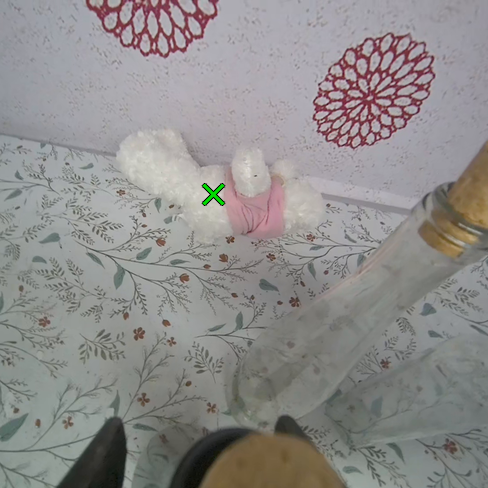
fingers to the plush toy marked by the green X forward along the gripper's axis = 0.359 m
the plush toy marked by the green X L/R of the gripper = Right
